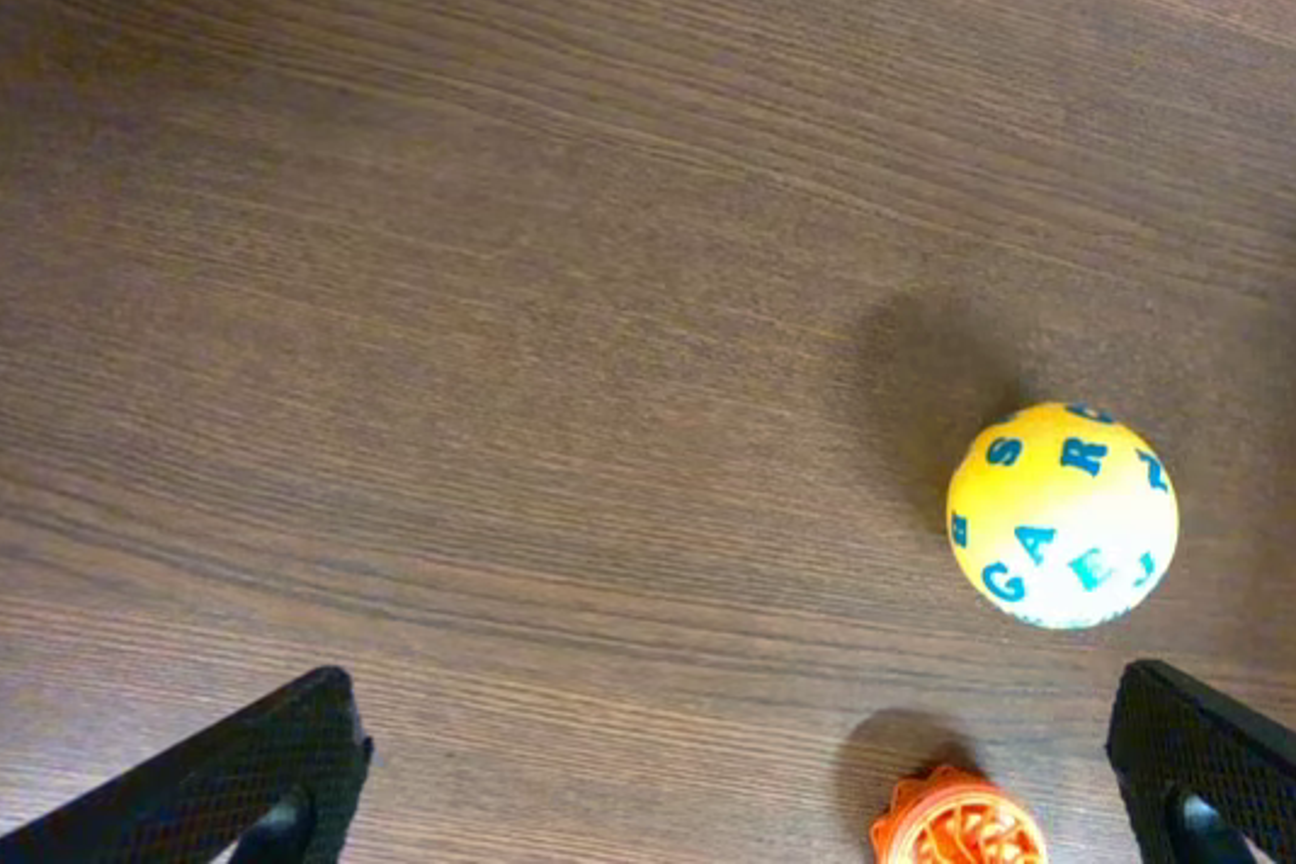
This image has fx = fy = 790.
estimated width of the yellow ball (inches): 2.4
